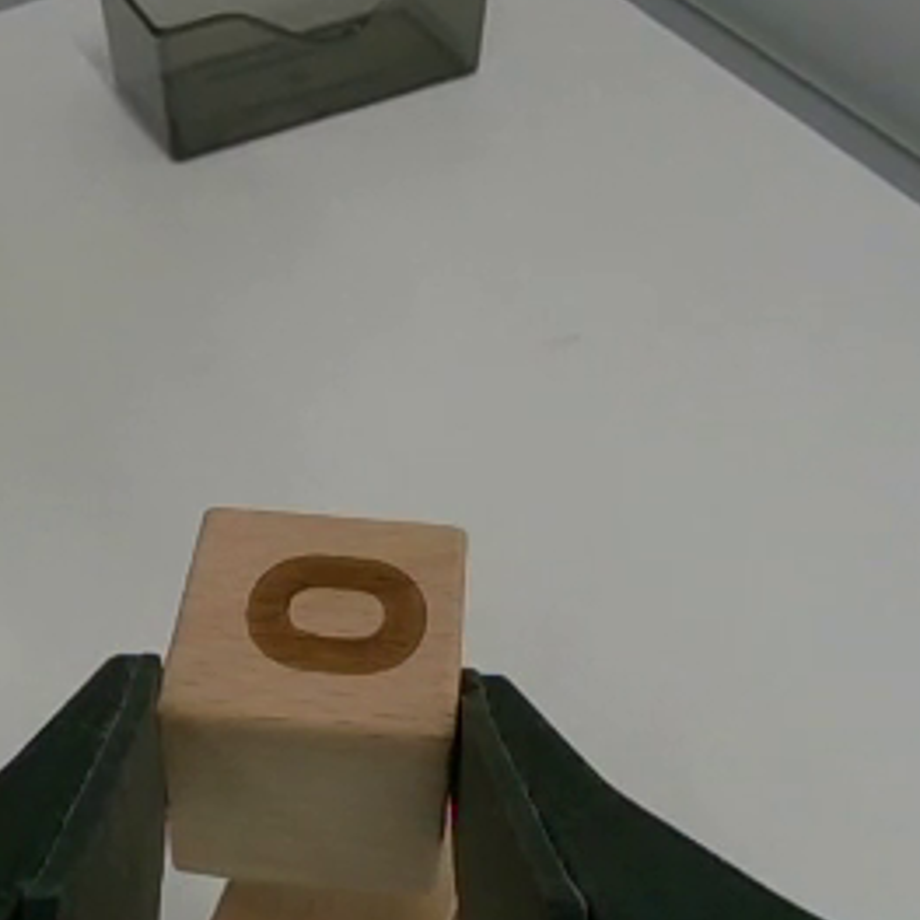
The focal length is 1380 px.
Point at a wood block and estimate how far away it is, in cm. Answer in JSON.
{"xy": [309, 711], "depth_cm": 13.4}
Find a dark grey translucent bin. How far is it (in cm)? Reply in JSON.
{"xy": [229, 47], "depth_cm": 55.7}
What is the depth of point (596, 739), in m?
0.403
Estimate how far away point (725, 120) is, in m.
0.611
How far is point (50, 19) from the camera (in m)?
0.668
